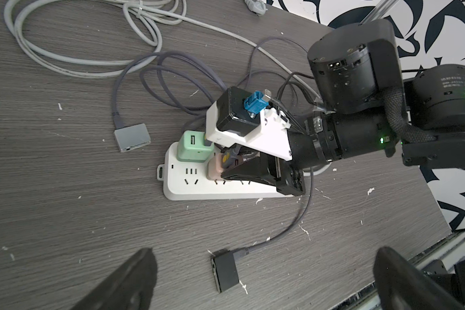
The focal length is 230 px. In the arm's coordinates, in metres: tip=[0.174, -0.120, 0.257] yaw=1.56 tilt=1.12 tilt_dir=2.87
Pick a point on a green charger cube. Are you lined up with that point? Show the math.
Green charger cube: at (194, 146)
Where the gripper would land if lowered vertically: (163, 284)
Error right in the picture ~ -0.005 m (measured parallel to the ground, though from here the point appears right of the landing spot)
Error up in the picture ~ 0.140 m
Picture right, in the arm's axes = (cos(yaw), sin(yaw)) = (cos(1.56), sin(1.56)) = (0.011, 1.000)
Picture up, in the arm's axes = (-sin(yaw), cos(yaw)) = (-1.000, 0.011)
Move = error right * picture right + error up * picture up = -0.005 * (0.011, 1.000) + 0.140 * (-1.000, 0.011) = (-0.140, -0.003) m
Goal = tip + move = (0.174, -0.120) + (-0.140, -0.003) = (0.034, -0.123) m
Length of the move = sqrt((-0.140)**2 + (-0.003)**2) = 0.140 m
Lined up (within 0.02 m)? 0.140 >= 0.02, so no
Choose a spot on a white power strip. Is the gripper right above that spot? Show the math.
White power strip: at (188, 185)
Where the gripper would land if lowered vertically: (163, 284)
Error right in the picture ~ 0.003 m
Error up in the picture ~ 0.107 m
Picture right, in the arm's axes = (cos(yaw), sin(yaw)) = (cos(1.56), sin(1.56)) = (0.011, 1.000)
Picture up, in the arm's axes = (-sin(yaw), cos(yaw)) = (-1.000, 0.011)
Move = error right * picture right + error up * picture up = 0.003 * (0.011, 1.000) + 0.107 * (-1.000, 0.011) = (-0.107, 0.004) m
Goal = tip + move = (0.174, -0.120) + (-0.107, 0.004) = (0.067, -0.116) m
Length of the move = sqrt((-0.107)**2 + 0.004**2) = 0.107 m
Lined up (within 0.02 m)? 0.107 >= 0.02, so no
